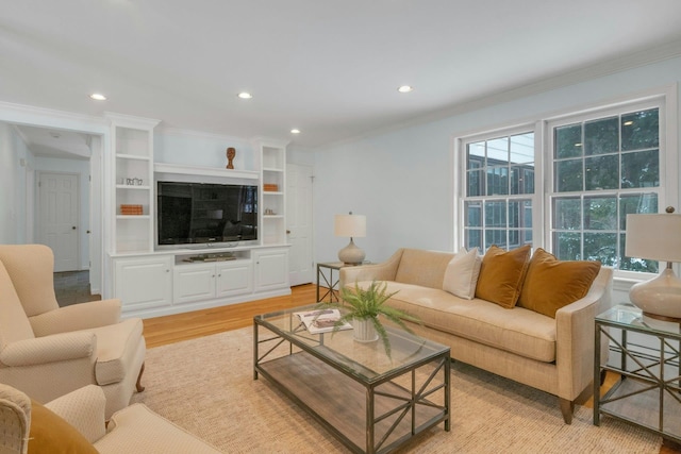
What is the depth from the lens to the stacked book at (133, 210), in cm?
417.2
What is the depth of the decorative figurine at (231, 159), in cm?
489.5
